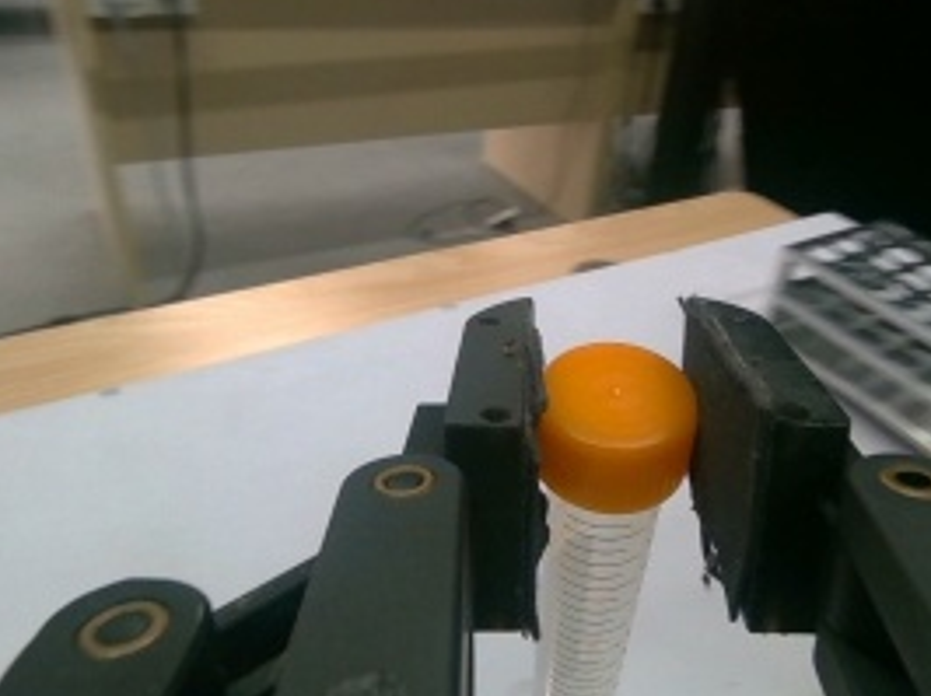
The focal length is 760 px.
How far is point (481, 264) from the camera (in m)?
0.582
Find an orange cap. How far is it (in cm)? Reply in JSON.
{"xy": [617, 431], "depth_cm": 9.3}
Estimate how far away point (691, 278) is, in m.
0.557
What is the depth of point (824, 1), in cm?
128.2
